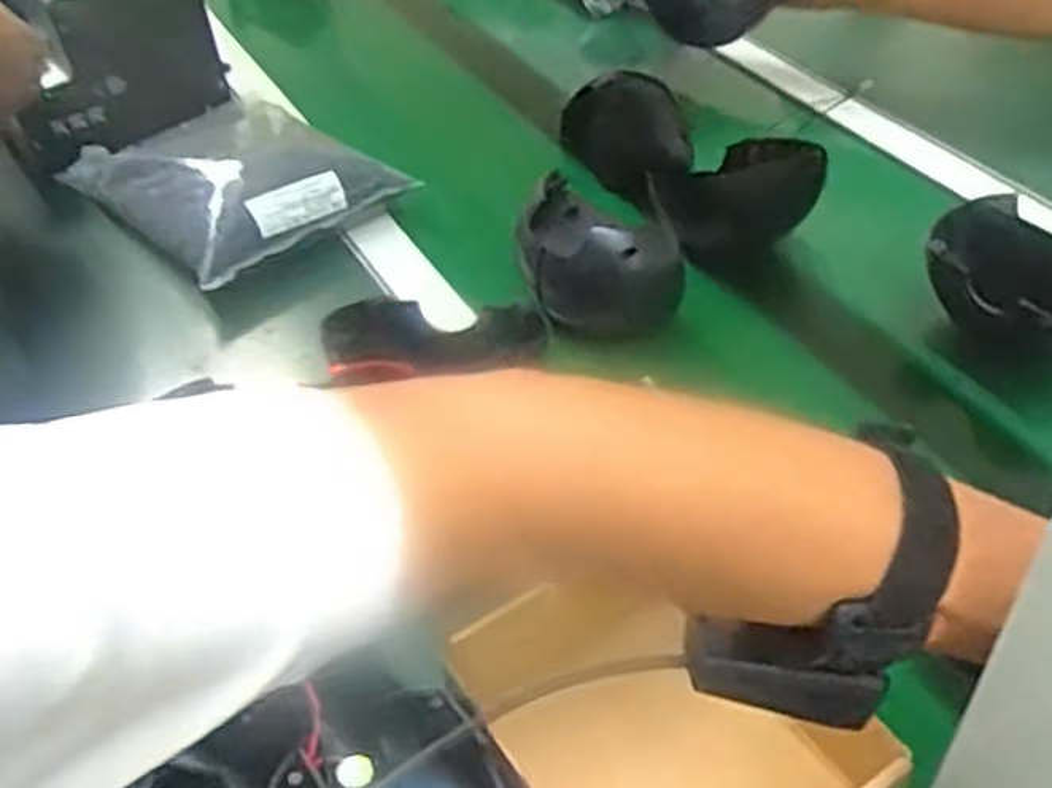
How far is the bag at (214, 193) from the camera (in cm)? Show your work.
Endpoints: (57, 177), (418, 184)
Physical size ~ 29.9 cm
Apparent size = sqrt((418 - 57)**2 + (184 - 177)**2) = 361 px
Focal length ~ 1060 px
Distance from the camera = focal length * physical size / apparent size = 1060 * 29.9 / 361 = 87.8 cm
